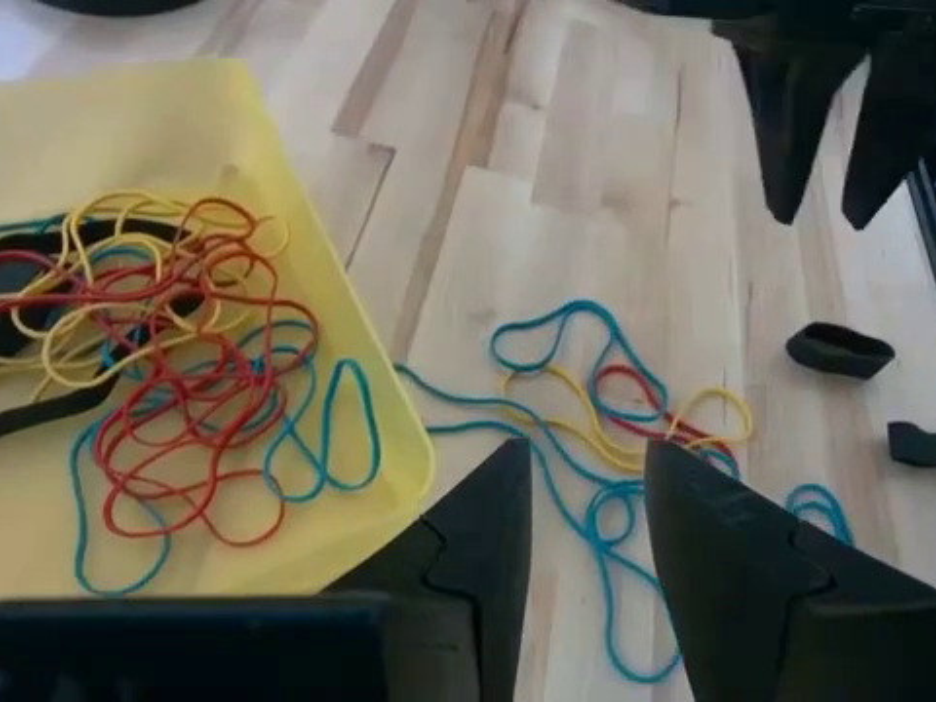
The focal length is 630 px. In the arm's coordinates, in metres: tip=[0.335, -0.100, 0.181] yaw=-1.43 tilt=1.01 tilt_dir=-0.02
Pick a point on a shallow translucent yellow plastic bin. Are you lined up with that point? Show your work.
Shallow translucent yellow plastic bin: at (24, 147)
Where the gripper would land if lowered vertically: (455, 663)
Error right in the image ≈ -0.232 m
Error up in the image ≈ 0.215 m
Image right, in the arm's axes = (cos(yaw), sin(yaw)) = (cos(-1.43), sin(-1.43)) = (0.140, -0.990)
Image up, in the arm's axes = (-sin(yaw), cos(yaw)) = (0.990, 0.140)
Move = error right × image right + error up × image up = -0.232 × (0.140, -0.990) + 0.215 × (0.990, 0.140) = (0.180, 0.260) m
New position = tip + move = (0.335, -0.100) + (0.180, 0.260) = (0.515, 0.160) m
Length of the move = √(0.180² + 0.260²) = 0.316 m
Lined up (within 0.02 m)? 0.316 ≥ 0.02, so no
